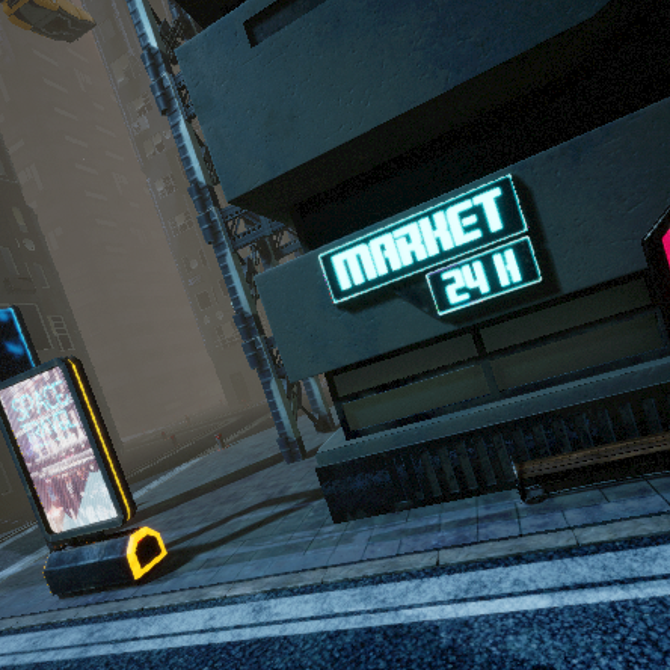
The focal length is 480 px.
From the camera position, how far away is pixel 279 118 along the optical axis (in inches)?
243

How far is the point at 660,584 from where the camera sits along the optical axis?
3451mm

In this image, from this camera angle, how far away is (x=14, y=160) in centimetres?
4984

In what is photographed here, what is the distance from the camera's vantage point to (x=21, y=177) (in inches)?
1924

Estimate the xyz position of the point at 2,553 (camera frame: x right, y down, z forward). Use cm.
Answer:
(-876, 575, 1150)

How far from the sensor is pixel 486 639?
3.37 m

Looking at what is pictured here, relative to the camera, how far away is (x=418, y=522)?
5.57 metres

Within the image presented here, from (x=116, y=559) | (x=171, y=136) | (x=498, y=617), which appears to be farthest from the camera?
(x=171, y=136)

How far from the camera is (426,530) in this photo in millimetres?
5312

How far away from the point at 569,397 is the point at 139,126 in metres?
39.5

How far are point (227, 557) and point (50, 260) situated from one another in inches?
981

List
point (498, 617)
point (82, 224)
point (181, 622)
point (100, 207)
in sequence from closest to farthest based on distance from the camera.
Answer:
point (498, 617)
point (181, 622)
point (82, 224)
point (100, 207)

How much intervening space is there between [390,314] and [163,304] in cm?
5526

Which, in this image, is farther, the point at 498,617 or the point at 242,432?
the point at 242,432

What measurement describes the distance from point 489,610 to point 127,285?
55208 mm

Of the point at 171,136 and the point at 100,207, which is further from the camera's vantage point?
the point at 100,207

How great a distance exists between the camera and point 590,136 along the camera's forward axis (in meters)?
5.37

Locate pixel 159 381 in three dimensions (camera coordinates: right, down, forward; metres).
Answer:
(-19.26, 5.21, 51.06)

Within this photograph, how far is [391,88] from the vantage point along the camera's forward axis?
19.1ft

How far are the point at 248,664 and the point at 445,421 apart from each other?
11.3ft

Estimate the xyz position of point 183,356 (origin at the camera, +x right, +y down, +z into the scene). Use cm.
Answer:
(-1871, 293, 5797)

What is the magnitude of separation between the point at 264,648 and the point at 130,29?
144ft

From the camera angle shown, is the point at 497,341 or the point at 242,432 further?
the point at 242,432
